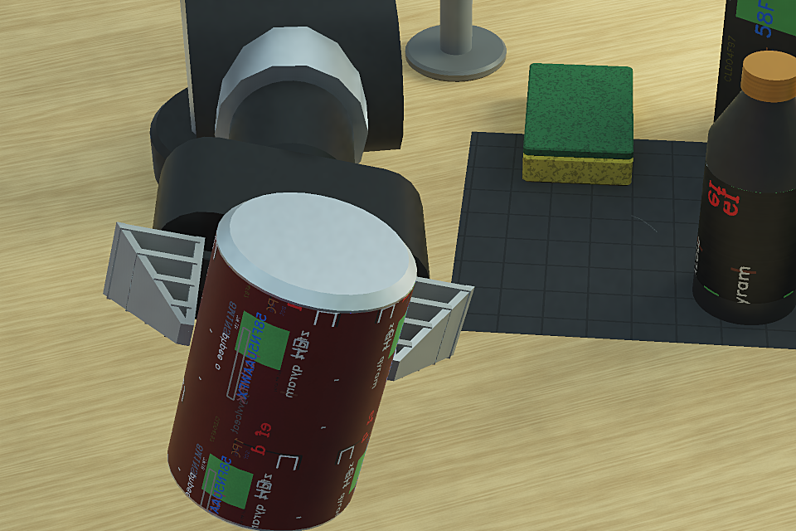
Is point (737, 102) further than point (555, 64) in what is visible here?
No

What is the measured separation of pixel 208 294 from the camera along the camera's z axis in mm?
673

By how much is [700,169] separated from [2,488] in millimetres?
472

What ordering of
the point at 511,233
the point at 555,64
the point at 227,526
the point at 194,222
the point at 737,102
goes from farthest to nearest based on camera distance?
1. the point at 555,64
2. the point at 511,233
3. the point at 737,102
4. the point at 227,526
5. the point at 194,222

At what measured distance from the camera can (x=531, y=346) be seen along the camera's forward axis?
1.014 m

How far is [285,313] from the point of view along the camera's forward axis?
0.648 meters

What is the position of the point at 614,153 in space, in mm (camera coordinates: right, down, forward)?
(130, -67, 1121)

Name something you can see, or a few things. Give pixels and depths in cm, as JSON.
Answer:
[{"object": "bottle", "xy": [750, 199], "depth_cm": 97.8}]

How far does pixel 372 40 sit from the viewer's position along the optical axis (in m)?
0.872

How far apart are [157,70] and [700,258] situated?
0.418 metres

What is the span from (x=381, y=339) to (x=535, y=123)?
0.501m

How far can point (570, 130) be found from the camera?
113.9 centimetres

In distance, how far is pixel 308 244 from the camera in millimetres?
671

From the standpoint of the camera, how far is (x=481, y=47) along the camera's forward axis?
4.123 feet

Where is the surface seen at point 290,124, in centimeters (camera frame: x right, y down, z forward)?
(-4.6, -6.0, 80.2)

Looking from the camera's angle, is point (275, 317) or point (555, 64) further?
point (555, 64)

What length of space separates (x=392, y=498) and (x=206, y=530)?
3.62 inches

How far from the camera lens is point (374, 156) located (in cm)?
116.6
